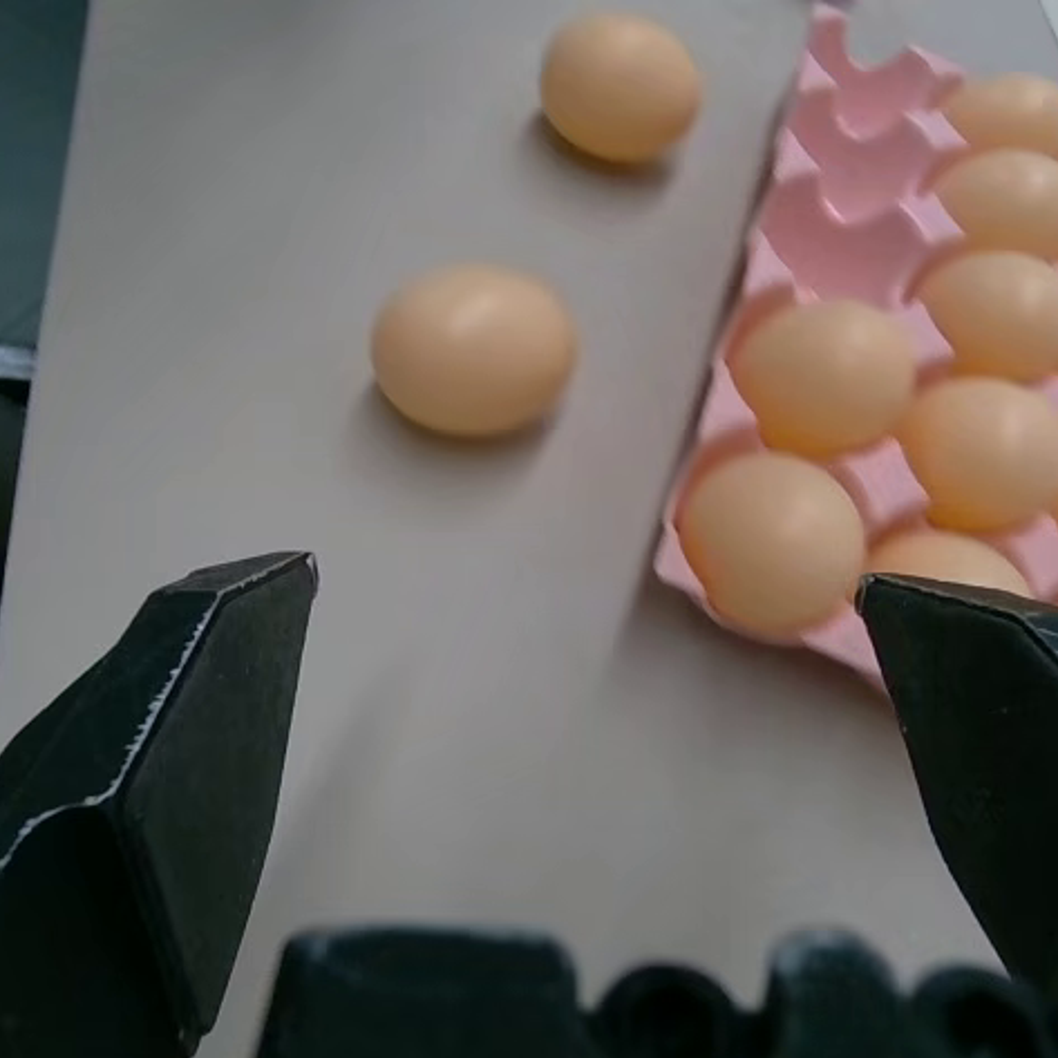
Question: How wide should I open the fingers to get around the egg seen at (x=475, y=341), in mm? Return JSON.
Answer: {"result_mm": 47}

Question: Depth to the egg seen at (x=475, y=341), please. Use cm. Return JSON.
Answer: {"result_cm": 19.5}

